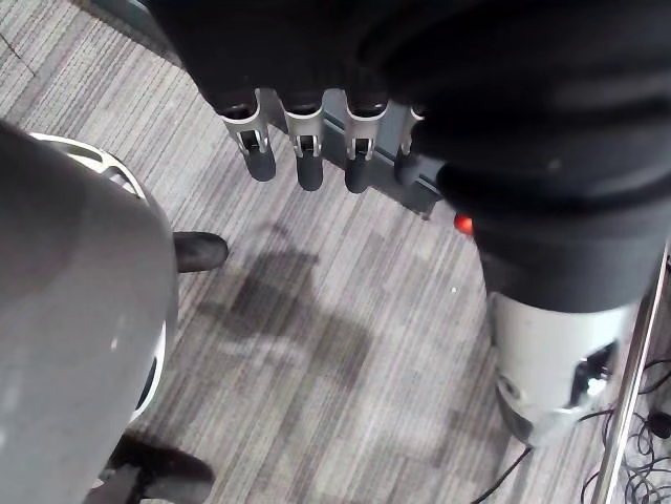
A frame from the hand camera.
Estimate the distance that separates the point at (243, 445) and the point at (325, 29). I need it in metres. Close to 0.649 metres.
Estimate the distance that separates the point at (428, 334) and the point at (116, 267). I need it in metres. Close to 0.619 metres.
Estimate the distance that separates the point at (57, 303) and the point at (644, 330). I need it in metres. Close to 0.840 metres.
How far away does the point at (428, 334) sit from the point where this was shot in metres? About 0.663 metres from the camera.
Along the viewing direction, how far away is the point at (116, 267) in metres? Approximately 0.122 metres.
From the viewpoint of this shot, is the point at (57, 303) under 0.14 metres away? Yes.
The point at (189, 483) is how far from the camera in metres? The camera is 0.517 metres from the point at (189, 483).
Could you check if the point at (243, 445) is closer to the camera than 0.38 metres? No.
